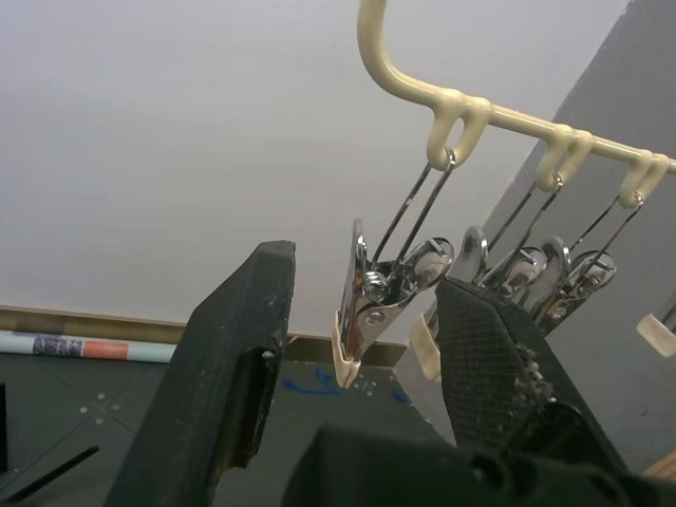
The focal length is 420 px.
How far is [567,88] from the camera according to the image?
2.960ft

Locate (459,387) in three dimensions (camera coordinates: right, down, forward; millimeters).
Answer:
(25, 28, 85)

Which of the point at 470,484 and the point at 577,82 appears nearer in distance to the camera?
the point at 470,484

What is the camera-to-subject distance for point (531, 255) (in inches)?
9.12

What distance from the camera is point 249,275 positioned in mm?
78

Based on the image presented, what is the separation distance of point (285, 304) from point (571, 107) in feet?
3.259

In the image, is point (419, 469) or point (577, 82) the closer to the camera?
point (419, 469)

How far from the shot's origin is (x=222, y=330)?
66 millimetres

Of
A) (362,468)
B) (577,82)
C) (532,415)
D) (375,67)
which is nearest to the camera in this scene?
(362,468)

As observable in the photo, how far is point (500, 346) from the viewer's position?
7.4 cm

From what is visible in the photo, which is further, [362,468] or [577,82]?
[577,82]

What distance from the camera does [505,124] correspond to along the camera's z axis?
0.166 meters

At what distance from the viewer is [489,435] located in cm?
7.1

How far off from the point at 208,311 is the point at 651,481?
0.067m

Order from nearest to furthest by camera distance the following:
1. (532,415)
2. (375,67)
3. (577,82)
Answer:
(532,415) < (375,67) < (577,82)

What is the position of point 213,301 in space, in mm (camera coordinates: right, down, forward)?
(-21, 9, 73)

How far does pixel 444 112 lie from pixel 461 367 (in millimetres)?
101

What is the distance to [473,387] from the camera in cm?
8.0

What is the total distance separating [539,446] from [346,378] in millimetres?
142

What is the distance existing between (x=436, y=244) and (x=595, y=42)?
96.2cm

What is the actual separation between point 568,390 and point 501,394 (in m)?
0.011

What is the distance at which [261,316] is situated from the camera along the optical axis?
0.069 metres

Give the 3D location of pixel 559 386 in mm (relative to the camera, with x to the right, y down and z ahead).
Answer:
(34, 21, 64)
